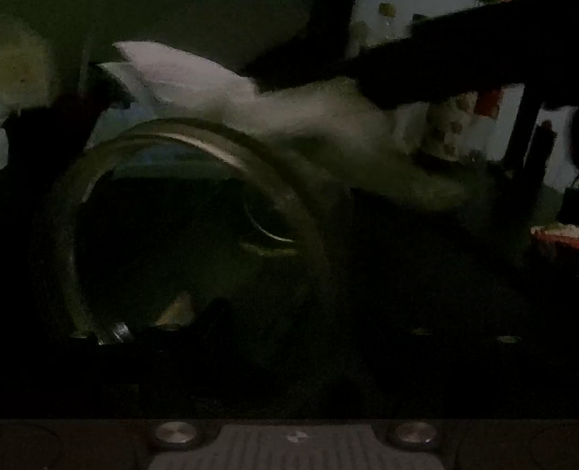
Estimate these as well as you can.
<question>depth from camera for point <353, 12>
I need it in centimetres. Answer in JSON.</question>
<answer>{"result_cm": 67.3}</answer>
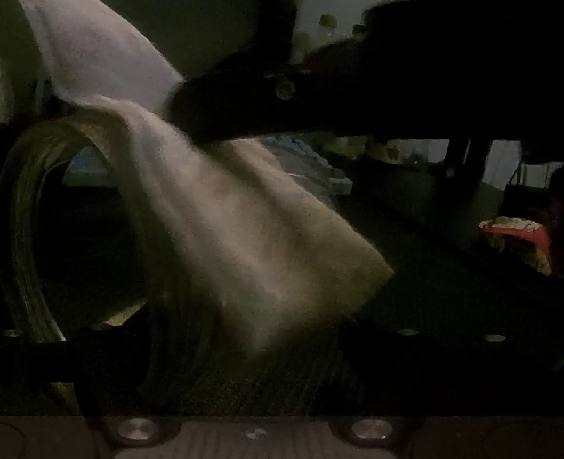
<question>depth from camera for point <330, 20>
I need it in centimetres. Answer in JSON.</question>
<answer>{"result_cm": 71.9}</answer>
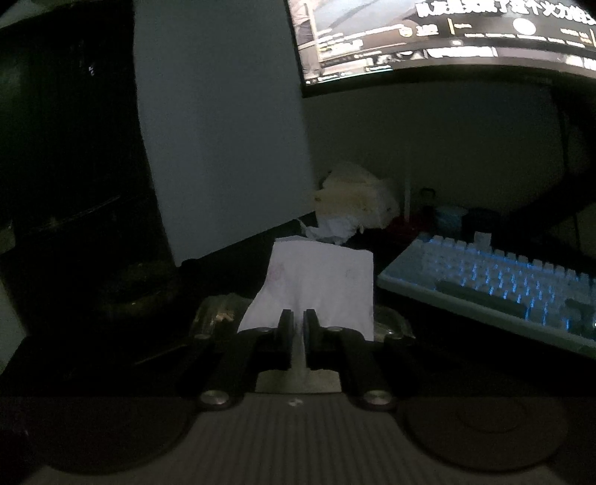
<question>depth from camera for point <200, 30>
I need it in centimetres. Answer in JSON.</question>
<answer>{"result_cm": 98.3}</answer>
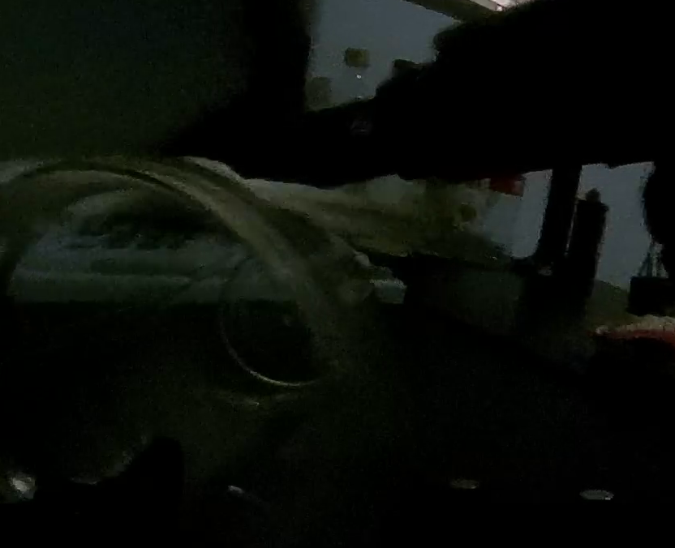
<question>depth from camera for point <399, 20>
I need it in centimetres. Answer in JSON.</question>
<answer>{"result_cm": 83.8}</answer>
